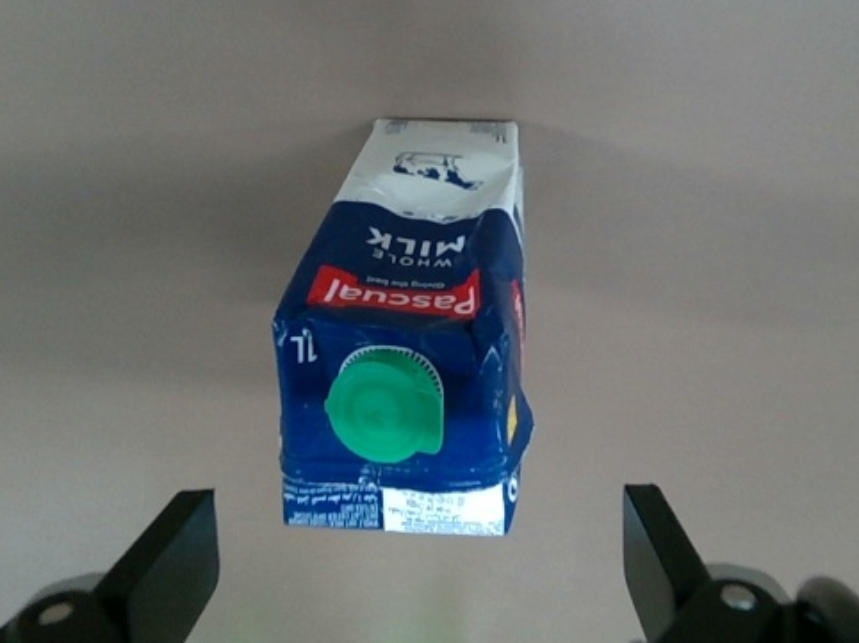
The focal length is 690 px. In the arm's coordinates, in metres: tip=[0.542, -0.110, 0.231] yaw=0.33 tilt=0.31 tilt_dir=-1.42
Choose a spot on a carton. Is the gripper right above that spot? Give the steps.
Carton: pixel (409, 374)
Where the gripper would land: (432, 414)
Error right in the image ~ -0.006 m
Error up in the image ~ 0.011 m
Image right, in the arm's axes = (cos(yaw), sin(yaw)) = (cos(0.33), sin(0.33)) = (0.946, 0.324)
Image up, in the arm's axes = (-sin(yaw), cos(yaw)) = (-0.324, 0.946)
Move = error right * image right + error up * image up = -0.006 * (0.946, 0.324) + 0.011 * (-0.324, 0.946) = (-0.009, 0.008) m
Goal = tip + move = (0.542, -0.110) + (-0.009, 0.008) = (0.533, -0.102) m
Distance to move = sqrt((-0.009)**2 + 0.008**2) = 0.012 m
Lined up (within 0.02 m)? 0.012 < 0.02, so yes
